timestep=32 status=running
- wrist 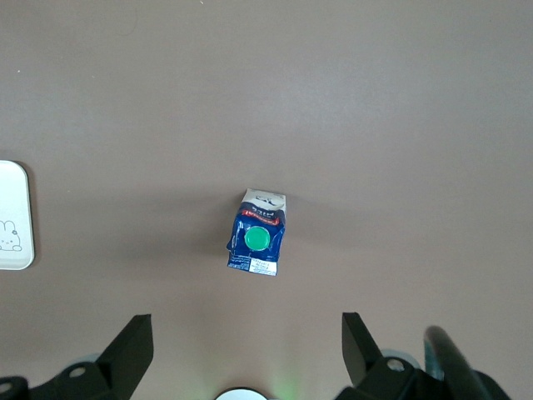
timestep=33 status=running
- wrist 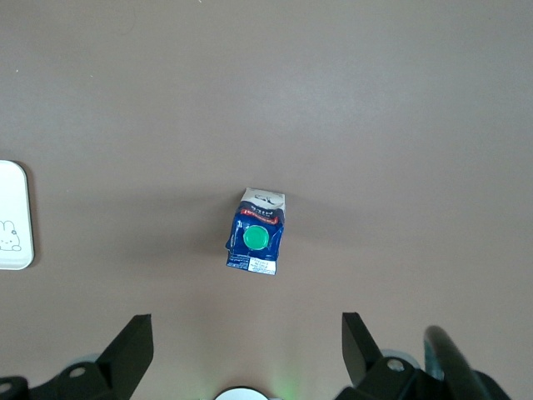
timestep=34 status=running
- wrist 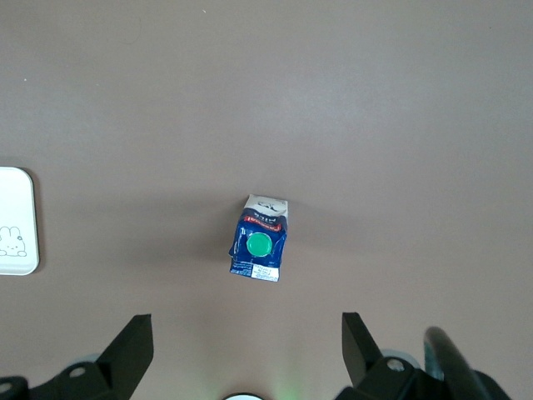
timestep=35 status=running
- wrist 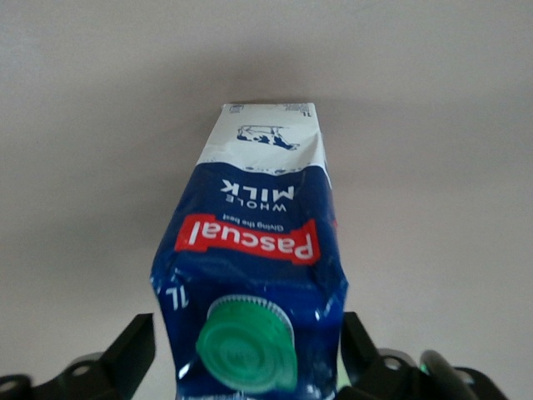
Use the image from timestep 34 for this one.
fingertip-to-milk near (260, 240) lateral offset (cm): right by 0.2
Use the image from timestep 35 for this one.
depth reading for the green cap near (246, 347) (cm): 10.4
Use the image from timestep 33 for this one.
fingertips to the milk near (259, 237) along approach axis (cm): 26.7
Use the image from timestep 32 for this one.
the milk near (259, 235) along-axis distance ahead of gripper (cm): 26.9
